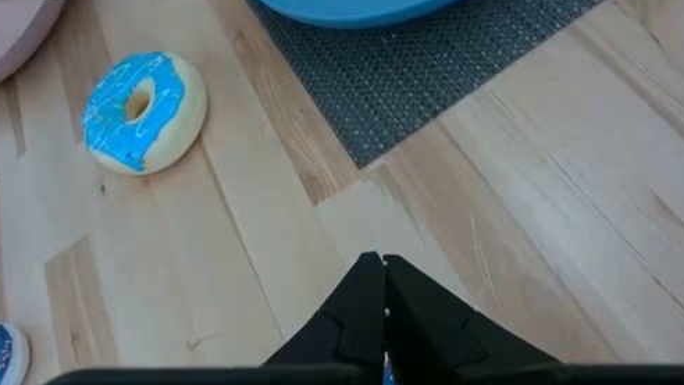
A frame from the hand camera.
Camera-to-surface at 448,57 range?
244 millimetres.

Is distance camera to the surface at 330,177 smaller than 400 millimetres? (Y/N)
Y.

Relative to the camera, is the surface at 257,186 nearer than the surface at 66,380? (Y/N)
N.

